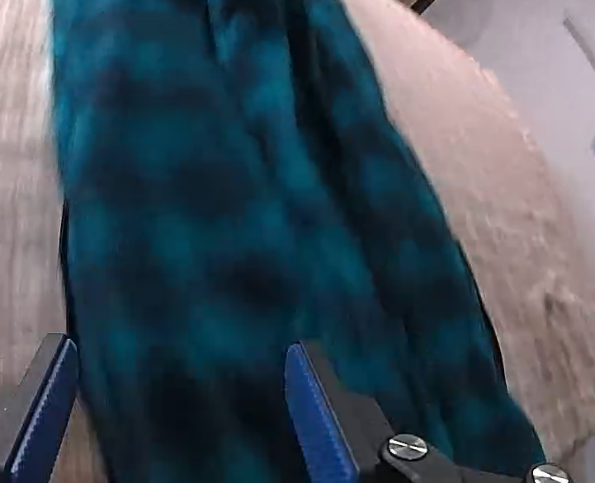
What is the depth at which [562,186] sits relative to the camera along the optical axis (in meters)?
1.273

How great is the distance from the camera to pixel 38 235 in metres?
0.213

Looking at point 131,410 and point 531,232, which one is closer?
point 131,410

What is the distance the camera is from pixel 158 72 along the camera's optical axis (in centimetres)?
25.7

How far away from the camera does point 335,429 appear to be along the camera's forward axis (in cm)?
8.9

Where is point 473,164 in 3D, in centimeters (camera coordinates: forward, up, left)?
(57.0, 8.6, -21.0)

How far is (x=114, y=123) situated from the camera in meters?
0.225

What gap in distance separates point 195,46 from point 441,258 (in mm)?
199

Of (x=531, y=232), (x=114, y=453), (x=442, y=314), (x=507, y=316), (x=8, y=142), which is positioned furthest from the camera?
(x=531, y=232)

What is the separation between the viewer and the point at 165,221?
224 millimetres

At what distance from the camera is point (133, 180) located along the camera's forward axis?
221 millimetres

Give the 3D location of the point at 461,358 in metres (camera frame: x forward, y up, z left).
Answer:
(0.288, -0.069, -0.101)

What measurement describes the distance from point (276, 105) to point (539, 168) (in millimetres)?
659

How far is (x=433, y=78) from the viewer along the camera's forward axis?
0.630 metres

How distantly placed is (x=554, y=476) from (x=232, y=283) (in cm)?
17.1

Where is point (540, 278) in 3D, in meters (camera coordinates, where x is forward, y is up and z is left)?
(0.562, -0.046, -0.297)

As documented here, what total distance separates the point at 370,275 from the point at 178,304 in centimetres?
10.2

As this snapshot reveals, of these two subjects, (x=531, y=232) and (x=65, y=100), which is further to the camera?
(x=531, y=232)

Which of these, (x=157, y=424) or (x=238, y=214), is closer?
(x=157, y=424)

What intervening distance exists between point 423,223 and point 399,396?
11.8 centimetres

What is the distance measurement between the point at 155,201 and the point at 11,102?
0.341ft

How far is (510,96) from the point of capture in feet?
4.758

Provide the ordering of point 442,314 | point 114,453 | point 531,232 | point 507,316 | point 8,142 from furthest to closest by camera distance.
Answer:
point 531,232 > point 507,316 > point 442,314 > point 8,142 > point 114,453
